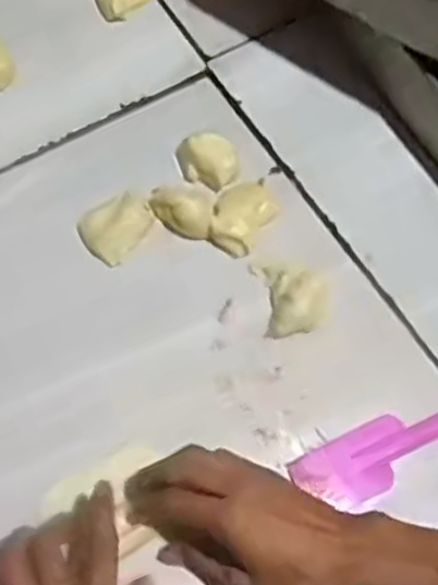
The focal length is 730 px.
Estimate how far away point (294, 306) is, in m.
0.537
